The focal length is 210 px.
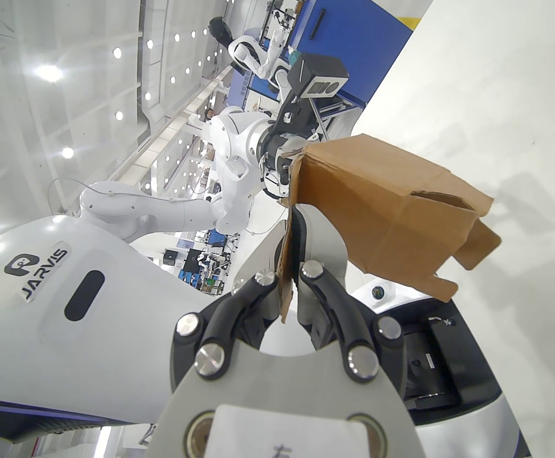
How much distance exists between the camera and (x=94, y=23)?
3133mm

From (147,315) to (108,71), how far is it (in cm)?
570.9

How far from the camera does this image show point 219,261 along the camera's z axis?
448.2cm

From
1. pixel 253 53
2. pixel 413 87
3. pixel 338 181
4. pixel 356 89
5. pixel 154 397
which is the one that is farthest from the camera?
pixel 253 53

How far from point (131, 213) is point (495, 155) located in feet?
2.112

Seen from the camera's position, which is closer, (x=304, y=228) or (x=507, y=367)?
(x=304, y=228)

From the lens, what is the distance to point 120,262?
1.024 feet

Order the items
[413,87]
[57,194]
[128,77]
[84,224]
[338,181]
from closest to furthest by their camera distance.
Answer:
[338,181] → [84,224] → [413,87] → [57,194] → [128,77]

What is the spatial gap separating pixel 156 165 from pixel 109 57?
247.6 cm

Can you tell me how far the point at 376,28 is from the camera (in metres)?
0.972

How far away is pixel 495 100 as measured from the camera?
288 millimetres

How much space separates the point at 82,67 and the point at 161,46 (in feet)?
6.406

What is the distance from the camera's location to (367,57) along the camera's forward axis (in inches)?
41.75

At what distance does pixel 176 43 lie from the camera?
191.55 inches

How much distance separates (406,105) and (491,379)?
63.8 cm

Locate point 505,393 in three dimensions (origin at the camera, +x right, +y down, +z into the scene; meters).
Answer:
(0.235, 0.182, 0.199)

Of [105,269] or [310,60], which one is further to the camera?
[105,269]

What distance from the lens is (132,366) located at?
0.847ft

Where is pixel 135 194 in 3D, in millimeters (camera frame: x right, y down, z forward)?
(-326, -61, 447)

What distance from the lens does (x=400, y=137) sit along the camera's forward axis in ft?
1.472

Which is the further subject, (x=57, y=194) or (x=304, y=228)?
(x=57, y=194)

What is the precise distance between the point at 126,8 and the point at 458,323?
20.653 ft

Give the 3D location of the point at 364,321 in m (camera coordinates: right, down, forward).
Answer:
(0.026, 0.032, 0.067)
